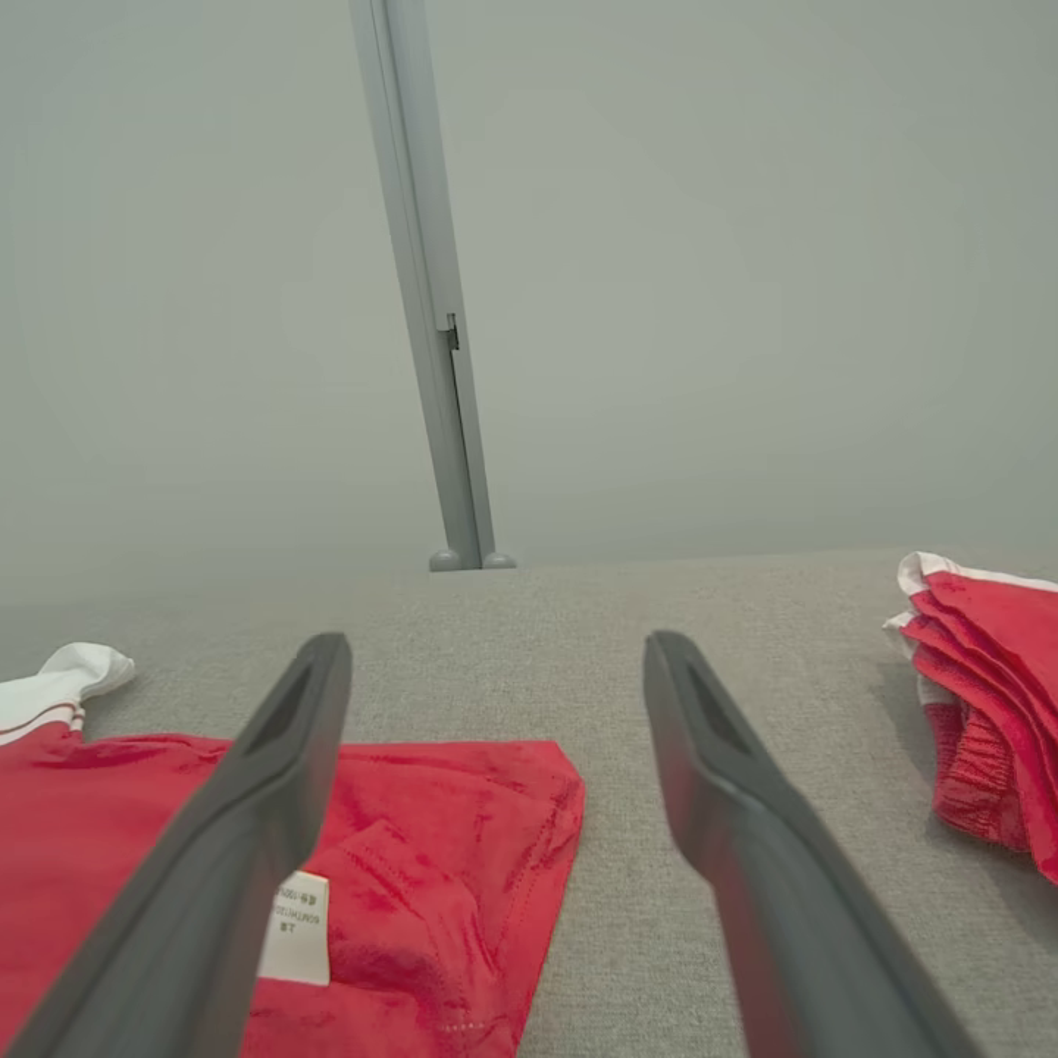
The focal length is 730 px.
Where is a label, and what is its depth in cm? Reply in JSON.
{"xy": [299, 913], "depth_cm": 20.7}
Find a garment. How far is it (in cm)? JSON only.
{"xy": [18, 813], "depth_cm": 31.4}
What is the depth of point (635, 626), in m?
0.41
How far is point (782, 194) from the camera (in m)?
0.61
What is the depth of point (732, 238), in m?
0.63
